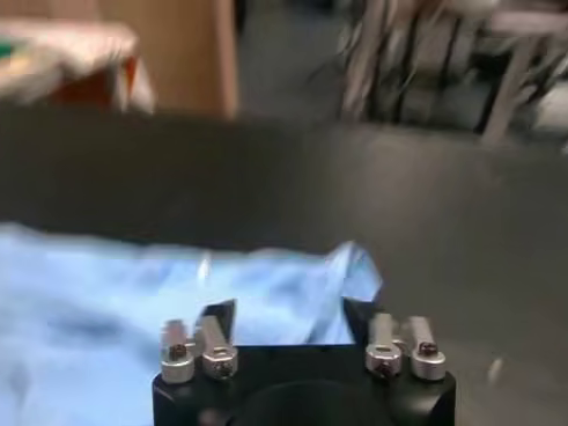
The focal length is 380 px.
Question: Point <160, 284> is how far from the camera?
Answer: 12.5 inches.

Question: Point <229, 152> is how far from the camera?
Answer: 20.5 inches.

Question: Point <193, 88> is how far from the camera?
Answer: 77.7 inches.

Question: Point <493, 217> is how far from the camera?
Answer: 16.2 inches.

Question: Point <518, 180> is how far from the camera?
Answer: 18.6 inches.

